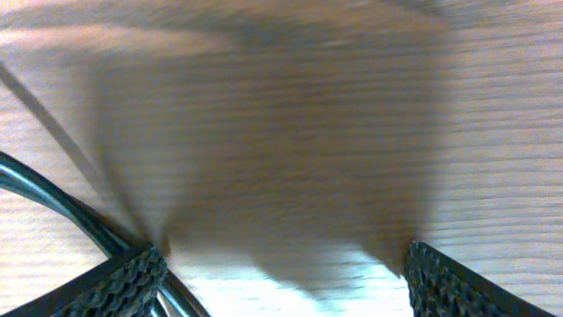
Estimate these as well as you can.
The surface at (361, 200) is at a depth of 9.3 centimetres.
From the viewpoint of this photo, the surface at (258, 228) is 9.6 centimetres away.
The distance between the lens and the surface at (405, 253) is 9.6 centimetres.
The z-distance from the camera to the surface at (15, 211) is 9.9 centimetres.
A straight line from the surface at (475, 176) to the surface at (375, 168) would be 3.2 centimetres long.
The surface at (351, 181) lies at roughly 9.1 centimetres from the camera.
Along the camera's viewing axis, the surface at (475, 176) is 8.9 centimetres out.
